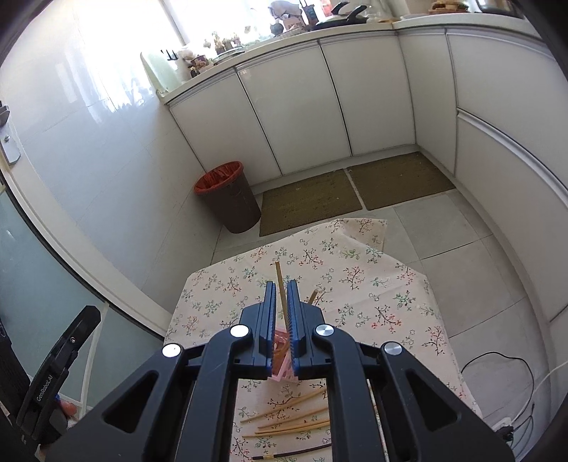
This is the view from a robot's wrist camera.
Q1. Please compare the point at column 191, row 333 and the point at column 407, row 161 and say which is nearer to the camera.
A1. The point at column 191, row 333

Q2. Distance of the point at column 394, row 322 from the lens? I need it in centimeters. A rough figure will do. Say it as you would aloud.
A2. Thirty-three centimetres

Q3. I need the actual distance from the point at column 191, row 333 to the point at column 394, row 322, not the on-screen one. I need it in centimeters. A rough figure will do. Say it as you would aloud.
A3. Forty-five centimetres

Q4. Which lies at a shorter distance from the camera: the point at column 407, row 139 or the point at column 162, row 182?
A4. The point at column 162, row 182

